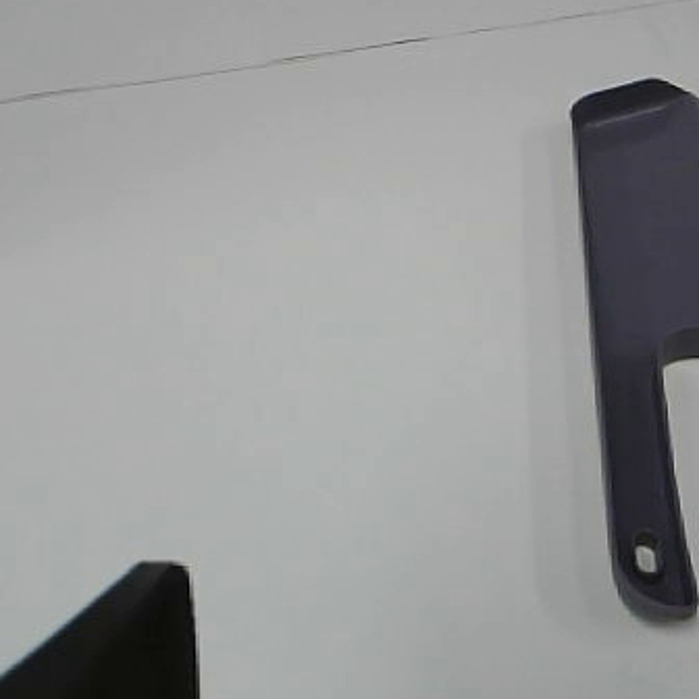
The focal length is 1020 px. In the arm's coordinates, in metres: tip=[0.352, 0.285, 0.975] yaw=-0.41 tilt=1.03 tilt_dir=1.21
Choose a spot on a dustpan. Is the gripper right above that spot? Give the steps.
Dustpan: at (679, 261)
Spot straight below the gripper: below the image
Offset right in the image ≈ 0.101 m
Offset up in the image ≈ 0.294 m
Image right, in the arm's axes = (cos(yaw), sin(yaw)) = (cos(-0.41), sin(-0.41)) = (0.917, -0.399)
Image up, in the arm's axes = (-sin(yaw), cos(yaw)) = (0.399, 0.917)
Move = offset right * image right + offset up * image up = 0.101 * (0.917, -0.399) + 0.294 * (0.399, 0.917) = (0.210, 0.229) m
Target = tip + move = (0.352, 0.285) + (0.210, 0.229) = (0.562, 0.514) m
Distance to move = sqrt(0.210^2 + 0.229^2) = 0.311 m
Lined up (within 0.02 m)? 0.311 >= 0.02, so no
